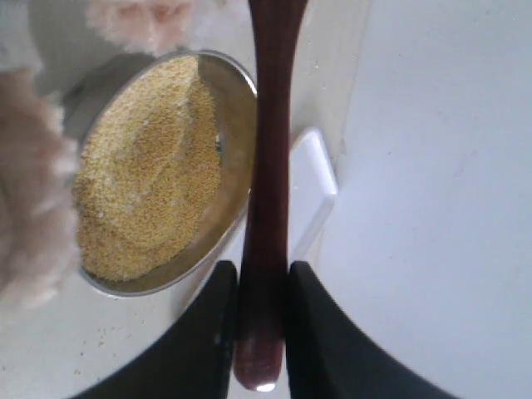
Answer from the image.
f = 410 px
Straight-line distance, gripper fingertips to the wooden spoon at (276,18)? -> around 7.5 centimetres
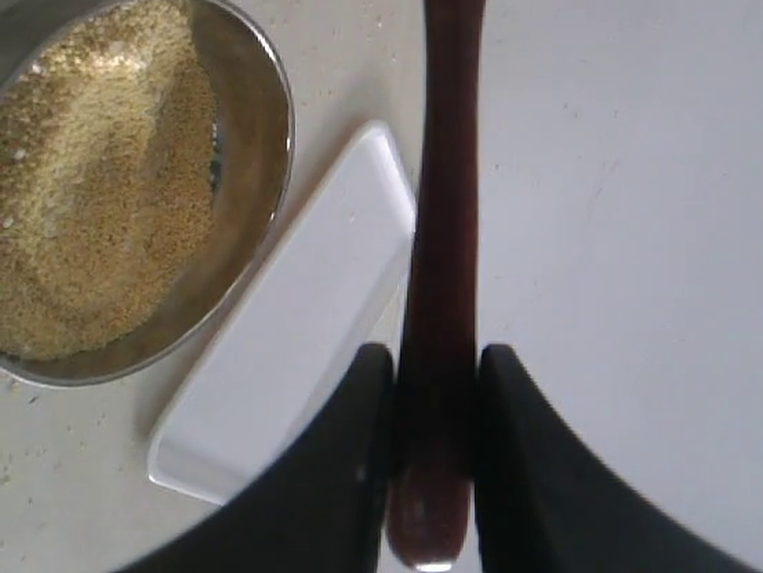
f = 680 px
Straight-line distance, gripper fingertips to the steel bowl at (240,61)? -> around 17.9 centimetres
